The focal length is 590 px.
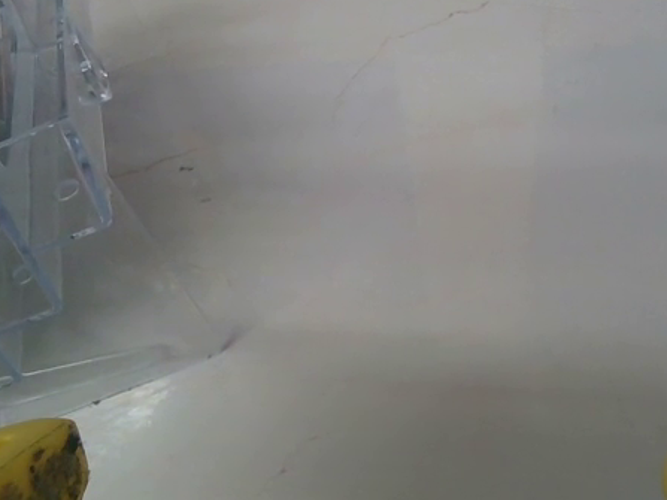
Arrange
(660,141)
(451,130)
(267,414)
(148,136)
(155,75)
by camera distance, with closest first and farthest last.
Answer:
(267,414) < (660,141) < (451,130) < (148,136) < (155,75)

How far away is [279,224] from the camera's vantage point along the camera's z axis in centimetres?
21.9

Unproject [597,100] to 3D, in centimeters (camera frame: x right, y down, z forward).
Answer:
(10.3, -5.8, 22.1)

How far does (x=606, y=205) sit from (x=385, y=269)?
0.253 feet

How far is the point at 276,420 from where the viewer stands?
175mm

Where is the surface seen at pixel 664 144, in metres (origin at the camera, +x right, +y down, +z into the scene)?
(0.118, -0.038, 0.201)

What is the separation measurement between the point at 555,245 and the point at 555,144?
0.047 meters

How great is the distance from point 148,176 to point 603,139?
0.601 feet

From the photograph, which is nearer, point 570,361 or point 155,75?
point 570,361

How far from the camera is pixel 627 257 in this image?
0.583 ft

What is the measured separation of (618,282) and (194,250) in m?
0.146

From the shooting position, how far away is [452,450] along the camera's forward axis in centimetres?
15.8

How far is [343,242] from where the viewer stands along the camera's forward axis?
20.6 centimetres

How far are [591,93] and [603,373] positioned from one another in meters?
0.119

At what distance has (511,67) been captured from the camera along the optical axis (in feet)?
0.796

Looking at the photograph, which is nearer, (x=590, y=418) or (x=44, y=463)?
(x=44, y=463)

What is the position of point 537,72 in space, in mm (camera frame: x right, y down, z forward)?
(85, -74, 238)

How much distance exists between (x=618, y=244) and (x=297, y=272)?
0.345ft

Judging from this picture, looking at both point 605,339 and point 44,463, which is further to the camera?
point 605,339

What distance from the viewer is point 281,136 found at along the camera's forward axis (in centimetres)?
25.1

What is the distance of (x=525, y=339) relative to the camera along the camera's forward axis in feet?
0.560

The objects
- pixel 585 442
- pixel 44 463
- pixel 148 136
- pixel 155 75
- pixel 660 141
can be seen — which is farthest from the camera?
pixel 155 75

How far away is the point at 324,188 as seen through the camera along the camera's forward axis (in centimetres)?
22.5
